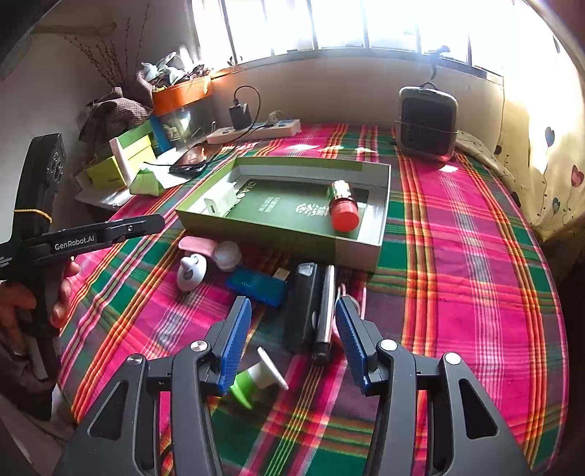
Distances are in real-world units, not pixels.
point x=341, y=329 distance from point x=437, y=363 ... 4.9 centimetres.
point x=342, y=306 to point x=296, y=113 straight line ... 63.6 centimetres.
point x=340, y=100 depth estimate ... 51.0 centimetres.
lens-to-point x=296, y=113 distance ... 58.4 centimetres.
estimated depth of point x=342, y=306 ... 10.7 centimetres.
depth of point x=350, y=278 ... 19.2 centimetres.
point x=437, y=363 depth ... 6.6 centimetres.
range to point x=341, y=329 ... 10.2 centimetres.
